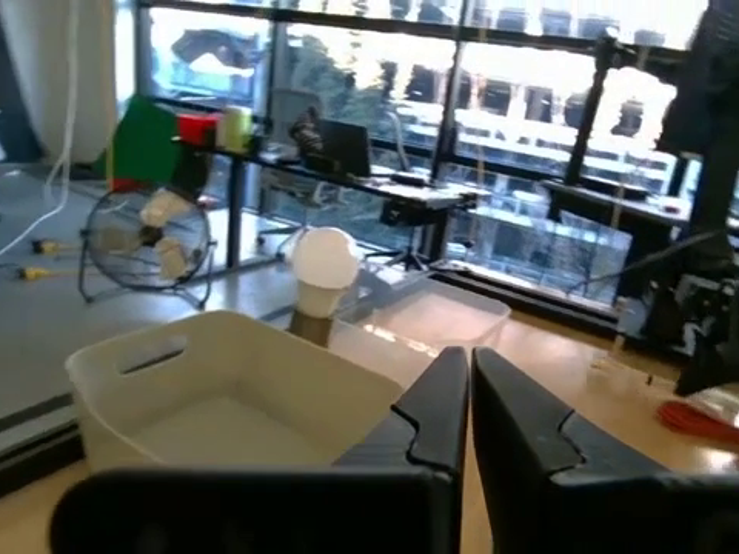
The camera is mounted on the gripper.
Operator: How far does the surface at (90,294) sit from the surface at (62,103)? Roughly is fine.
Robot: It's about 2.47 m.
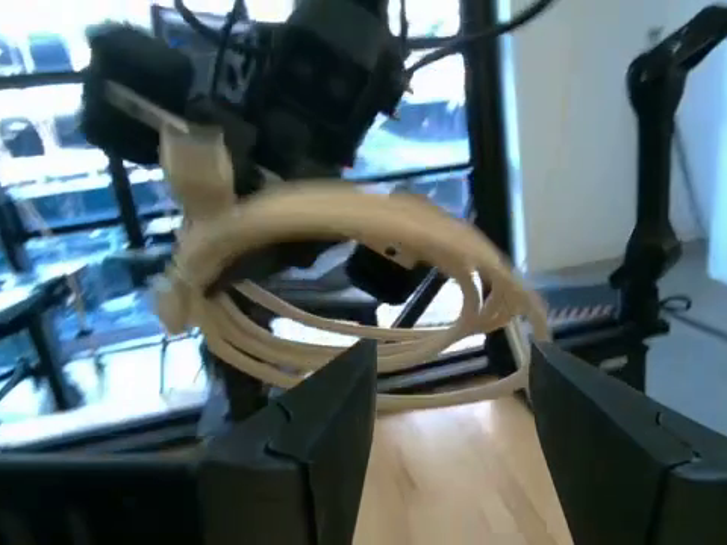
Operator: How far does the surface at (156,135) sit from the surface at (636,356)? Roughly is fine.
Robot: It's about 0.73 m.
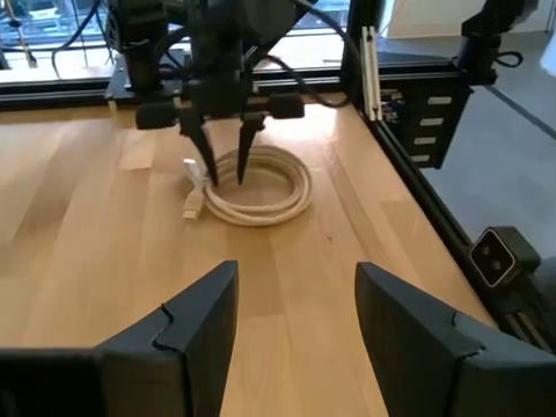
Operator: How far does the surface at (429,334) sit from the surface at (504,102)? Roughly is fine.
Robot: It's about 3.09 m.
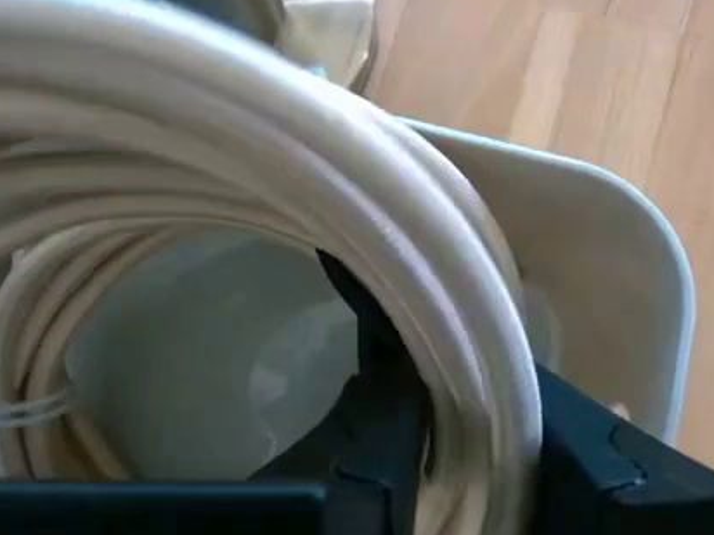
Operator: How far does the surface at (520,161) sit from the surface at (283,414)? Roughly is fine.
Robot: It's about 0.10 m.
